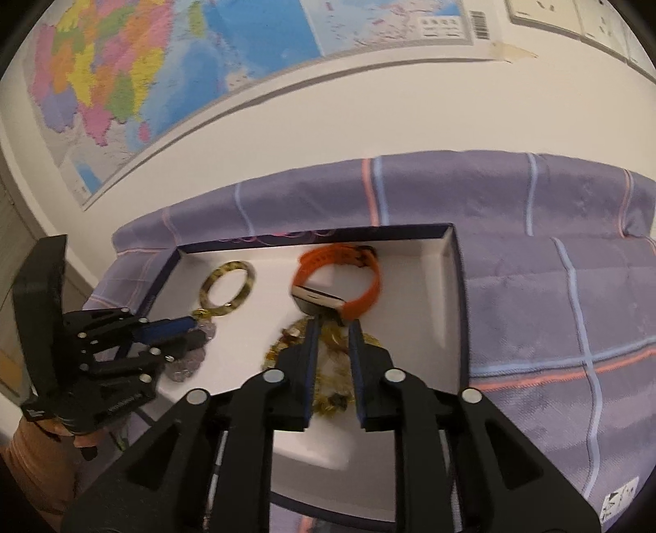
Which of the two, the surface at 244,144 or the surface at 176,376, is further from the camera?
In terms of distance to the camera, between the surface at 244,144 and the surface at 176,376 the larger belongs to the surface at 244,144.
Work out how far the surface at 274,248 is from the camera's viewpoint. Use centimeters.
The distance between the lens and the surface at 274,248 is 22.6 centimeters.
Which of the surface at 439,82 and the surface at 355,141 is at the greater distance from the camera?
Ranking the surface at 439,82 and the surface at 355,141 by depth, the farther comes out as the surface at 355,141.
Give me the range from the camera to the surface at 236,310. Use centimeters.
Seen from the camera, the surface at 236,310 lies at a depth of 21.0 centimeters.
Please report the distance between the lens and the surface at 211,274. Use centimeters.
The estimated depth of the surface at 211,274 from the camera is 24.6 centimeters.
